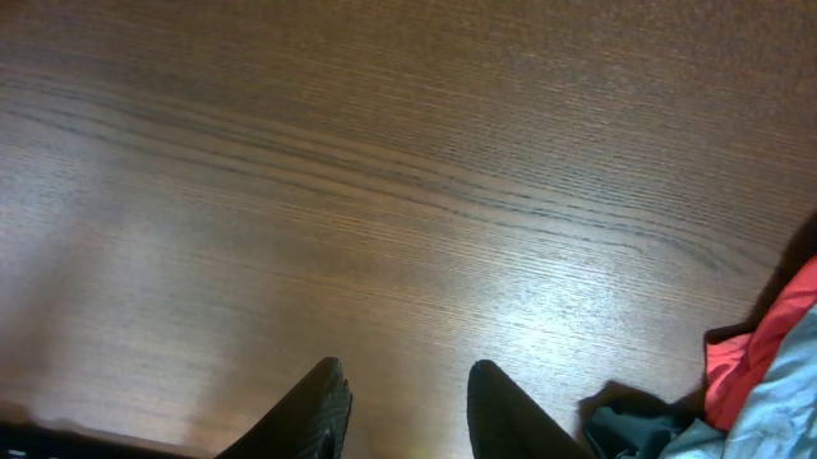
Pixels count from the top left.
My fingers vs the light grey-blue garment seen at (772, 432): how far apart, left to right, in cm? Leave out the unit. Count right as positive. 23.5
What's the approach distance from the fingertips to the light grey-blue garment seen at (772, 432), in cm? Leave out the unit. 11.6
